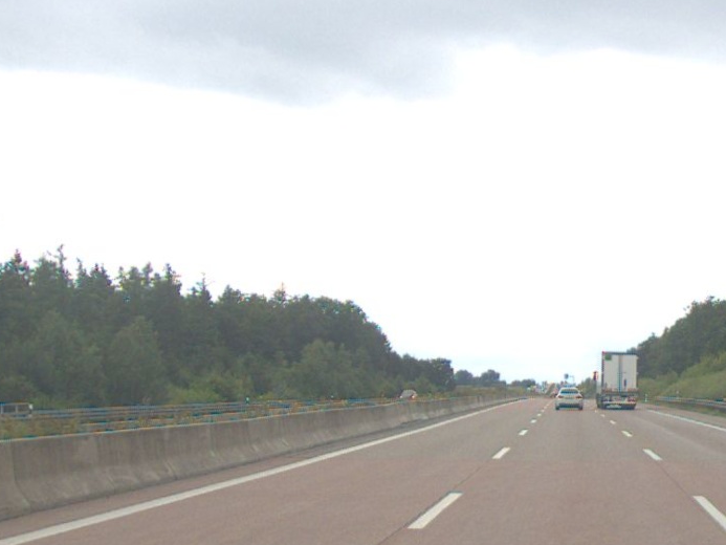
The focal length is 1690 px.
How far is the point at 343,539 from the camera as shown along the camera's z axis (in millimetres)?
17067

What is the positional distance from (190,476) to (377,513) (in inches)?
319

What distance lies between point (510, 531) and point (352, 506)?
4.00m

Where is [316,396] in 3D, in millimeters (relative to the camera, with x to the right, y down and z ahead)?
(-1252, 3300, 47745)

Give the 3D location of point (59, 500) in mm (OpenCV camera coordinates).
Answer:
(-3657, 2663, 21307)

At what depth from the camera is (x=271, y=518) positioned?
64.6 ft

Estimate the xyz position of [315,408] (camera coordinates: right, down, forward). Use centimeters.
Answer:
(-130, 360, 4779)

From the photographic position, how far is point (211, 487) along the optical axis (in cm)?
2540

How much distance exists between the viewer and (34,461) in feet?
69.0

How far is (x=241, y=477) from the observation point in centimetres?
2790

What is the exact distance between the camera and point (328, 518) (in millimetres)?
19521

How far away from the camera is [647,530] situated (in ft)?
59.0

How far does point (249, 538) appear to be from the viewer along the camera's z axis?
676 inches

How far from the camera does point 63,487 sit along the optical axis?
71.6ft
